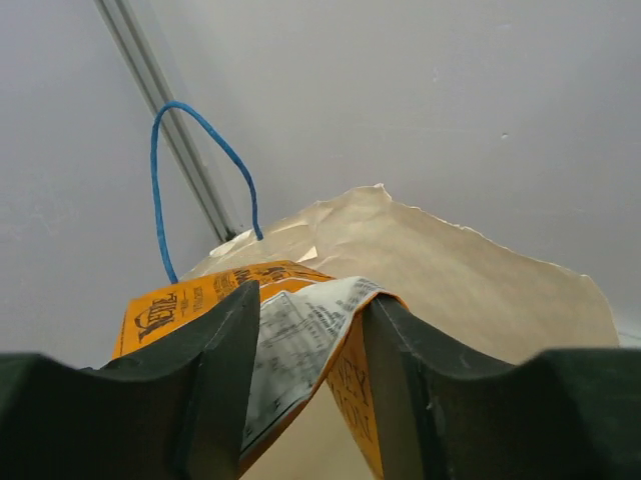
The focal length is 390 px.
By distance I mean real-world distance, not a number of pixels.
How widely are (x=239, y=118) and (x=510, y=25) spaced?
35.8cm

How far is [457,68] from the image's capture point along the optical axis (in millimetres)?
363

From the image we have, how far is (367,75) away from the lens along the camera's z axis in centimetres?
41.4

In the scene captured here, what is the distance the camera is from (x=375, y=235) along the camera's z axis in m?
0.328

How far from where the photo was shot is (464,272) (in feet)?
0.955

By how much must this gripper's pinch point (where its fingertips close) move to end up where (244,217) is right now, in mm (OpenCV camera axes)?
(-128, -68, 581)

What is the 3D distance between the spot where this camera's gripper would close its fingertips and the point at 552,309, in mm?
173

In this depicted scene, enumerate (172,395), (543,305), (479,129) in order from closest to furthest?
(172,395)
(543,305)
(479,129)

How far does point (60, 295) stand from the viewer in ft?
1.803

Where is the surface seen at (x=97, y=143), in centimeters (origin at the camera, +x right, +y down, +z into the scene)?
(-30.7, -14.3, 55.0)

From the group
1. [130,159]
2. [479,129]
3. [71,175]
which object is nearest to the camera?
[479,129]

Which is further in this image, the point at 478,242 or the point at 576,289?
the point at 478,242

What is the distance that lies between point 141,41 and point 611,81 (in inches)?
21.74

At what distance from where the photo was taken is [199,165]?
0.676 m

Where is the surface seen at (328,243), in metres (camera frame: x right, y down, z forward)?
(0.010, -0.001, 0.316)

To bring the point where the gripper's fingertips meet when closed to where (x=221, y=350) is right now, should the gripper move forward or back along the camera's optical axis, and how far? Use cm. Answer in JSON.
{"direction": "back", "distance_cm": 5.8}

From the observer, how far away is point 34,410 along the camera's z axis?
3.7cm

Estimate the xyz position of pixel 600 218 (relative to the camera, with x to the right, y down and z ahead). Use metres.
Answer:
(0.284, -0.026, 0.387)

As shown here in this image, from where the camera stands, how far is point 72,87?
20.02 inches

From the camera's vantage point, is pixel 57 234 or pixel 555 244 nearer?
pixel 555 244

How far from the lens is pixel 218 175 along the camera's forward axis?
68.1 cm

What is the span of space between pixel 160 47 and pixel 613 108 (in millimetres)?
537

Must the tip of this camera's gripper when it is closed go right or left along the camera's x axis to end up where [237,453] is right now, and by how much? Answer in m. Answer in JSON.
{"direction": "left", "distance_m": 0.020}

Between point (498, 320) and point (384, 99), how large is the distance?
0.259 meters

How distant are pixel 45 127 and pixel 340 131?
1.222ft

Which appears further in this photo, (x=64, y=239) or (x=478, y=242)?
(x=64, y=239)

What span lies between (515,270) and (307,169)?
359 mm
